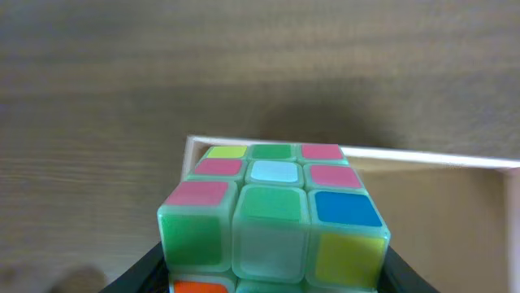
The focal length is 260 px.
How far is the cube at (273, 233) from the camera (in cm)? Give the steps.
Physical size: about 1.8 cm
Edge pixels: (232, 230), (308, 236)
Size in the image = sqrt((308 - 232)^2 + (236 - 230)^2) = 76 px
Distance = focal length * physical size / size in the image = 260 * 1.8 / 76 = 6.2 cm
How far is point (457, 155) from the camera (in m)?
0.236
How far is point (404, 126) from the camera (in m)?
0.248
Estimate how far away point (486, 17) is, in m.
0.256
